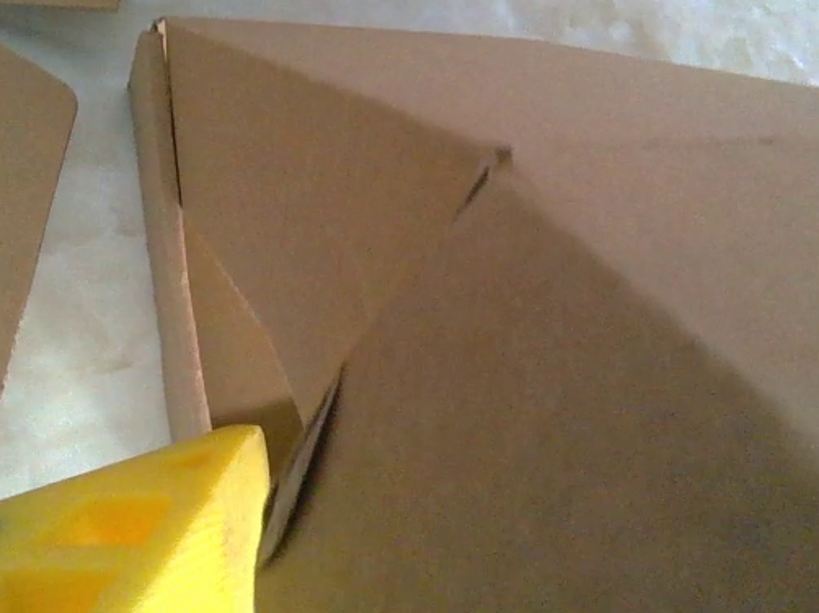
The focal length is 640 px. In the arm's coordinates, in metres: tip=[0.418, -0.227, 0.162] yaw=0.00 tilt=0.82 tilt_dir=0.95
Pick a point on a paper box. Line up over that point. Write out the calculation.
Paper box: pixel (619, 291)
Where the gripper would land: (198, 399)
Offset right in the image: about -0.014 m (measured in the arm's xy plane; from this camera angle, the point appears right of the landing spot)
Offset up in the image: about 0.021 m
Image right, in the arm's axes = (cos(yaw), sin(yaw)) = (cos(0.00), sin(0.00)) = (1.000, 0.000)
Image up, in the arm's axes = (-sin(yaw), cos(yaw)) = (0.000, 1.000)
Move = offset right * image right + offset up * image up = -0.014 * (1.000, 0.000) + 0.021 * (0.000, 1.000) = (-0.014, 0.021) m
Goal = tip + move = (0.418, -0.227) + (-0.014, 0.021) = (0.404, -0.206) m
Distance to move = sqrt((-0.014)^2 + 0.021^2) = 0.025 m
Already lined up (within 0.02 m)? 0.025 >= 0.02, so no
